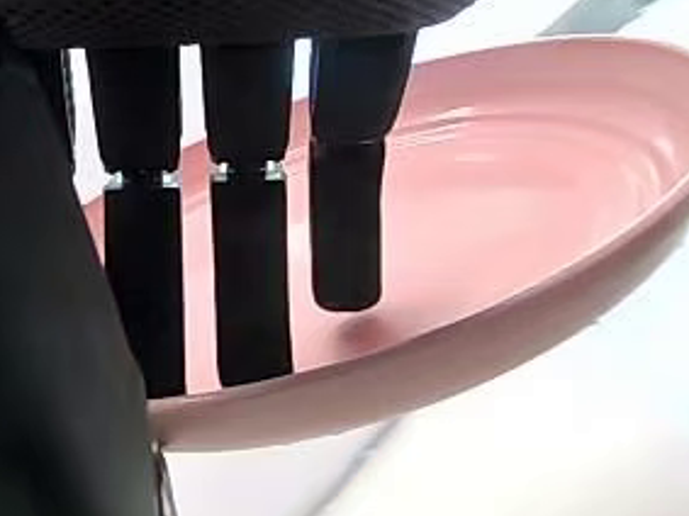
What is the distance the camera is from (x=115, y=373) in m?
0.07

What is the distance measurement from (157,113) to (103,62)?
0.044 ft

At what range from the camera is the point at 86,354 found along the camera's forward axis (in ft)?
0.20

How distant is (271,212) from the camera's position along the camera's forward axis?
13.2 centimetres

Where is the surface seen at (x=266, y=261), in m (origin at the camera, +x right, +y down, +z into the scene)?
(-0.014, 0.001, 0.132)

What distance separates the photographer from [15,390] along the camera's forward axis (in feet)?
0.17

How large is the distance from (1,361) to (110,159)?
0.07m

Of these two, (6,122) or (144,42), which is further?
(144,42)

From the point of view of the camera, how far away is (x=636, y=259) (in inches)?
4.56

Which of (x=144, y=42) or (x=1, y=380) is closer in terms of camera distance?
(x=1, y=380)

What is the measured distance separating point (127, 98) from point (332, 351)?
67mm

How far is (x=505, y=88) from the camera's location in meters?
0.21

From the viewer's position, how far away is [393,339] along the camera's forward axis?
0.15 metres

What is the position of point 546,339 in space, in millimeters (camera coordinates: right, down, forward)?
(28, 12, 113)

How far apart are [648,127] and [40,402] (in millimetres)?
154

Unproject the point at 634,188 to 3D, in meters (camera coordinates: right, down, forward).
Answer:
(0.058, -0.014, 0.166)

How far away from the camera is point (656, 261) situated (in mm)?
120

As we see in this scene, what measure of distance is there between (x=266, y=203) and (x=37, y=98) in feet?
0.24

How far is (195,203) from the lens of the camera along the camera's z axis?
0.23 m
